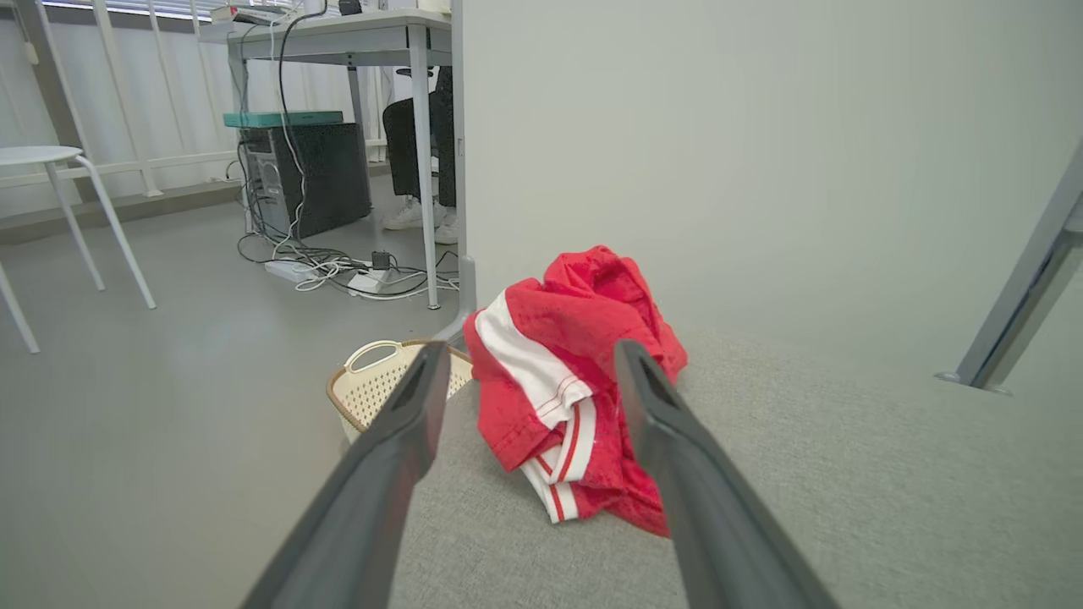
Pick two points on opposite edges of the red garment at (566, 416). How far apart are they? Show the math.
Physical span ≈ 17.3 cm
Endpoints: (555, 522), (585, 252)
Apparent span = √((585 - 555)² + (522 - 252)²) = 272 px
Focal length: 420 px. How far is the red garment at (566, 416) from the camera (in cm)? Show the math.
Depth = focal length × physical span / apparent span = 420 × 17.3 / 272 = 26.7 cm
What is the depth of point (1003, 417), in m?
0.34
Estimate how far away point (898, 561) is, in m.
0.22
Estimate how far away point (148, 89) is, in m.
1.93
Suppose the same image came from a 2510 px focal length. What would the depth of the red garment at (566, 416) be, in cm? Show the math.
Depth = focal length × physical span / apparent span = 2510 × 17.3 / 272 = 159.6 cm
